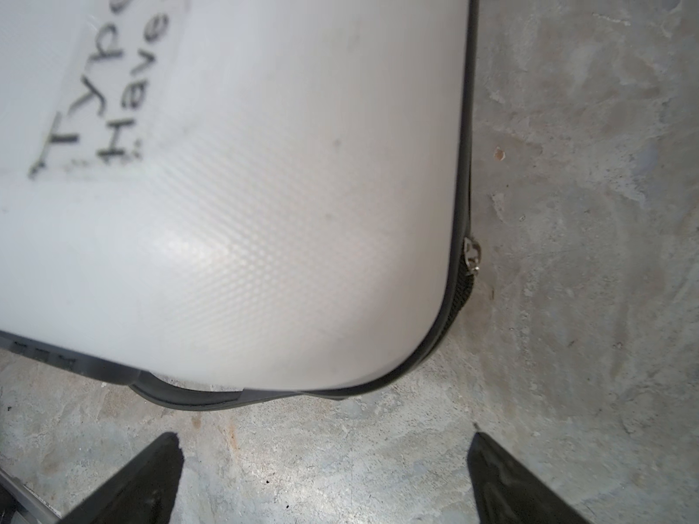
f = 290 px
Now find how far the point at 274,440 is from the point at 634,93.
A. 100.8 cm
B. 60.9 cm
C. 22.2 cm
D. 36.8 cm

D

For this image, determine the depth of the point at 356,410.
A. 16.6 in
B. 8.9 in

B

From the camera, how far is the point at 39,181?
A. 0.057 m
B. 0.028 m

A

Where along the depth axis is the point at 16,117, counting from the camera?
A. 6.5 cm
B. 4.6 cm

A

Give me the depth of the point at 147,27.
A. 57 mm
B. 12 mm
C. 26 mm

A

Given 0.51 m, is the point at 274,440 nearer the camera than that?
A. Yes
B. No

A

